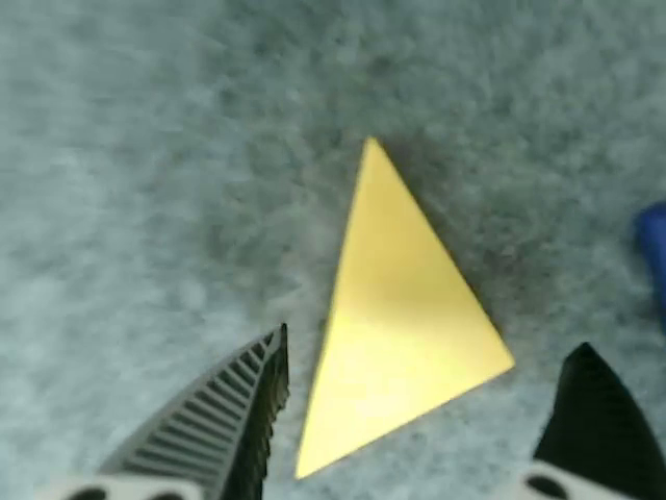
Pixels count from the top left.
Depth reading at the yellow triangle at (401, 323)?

Estimated at 128 millimetres.

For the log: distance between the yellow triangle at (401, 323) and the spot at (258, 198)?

Just about 51 millimetres.

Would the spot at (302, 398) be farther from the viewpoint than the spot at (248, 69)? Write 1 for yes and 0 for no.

1

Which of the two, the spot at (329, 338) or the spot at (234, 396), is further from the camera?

The spot at (329, 338) is farther.

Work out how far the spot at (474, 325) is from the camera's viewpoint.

The depth is 130 millimetres.

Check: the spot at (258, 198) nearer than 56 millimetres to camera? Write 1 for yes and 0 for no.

0

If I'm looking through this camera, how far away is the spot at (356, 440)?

Roughly 145 millimetres from the viewpoint.

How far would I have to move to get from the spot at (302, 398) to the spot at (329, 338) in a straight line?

Close to 24 millimetres.

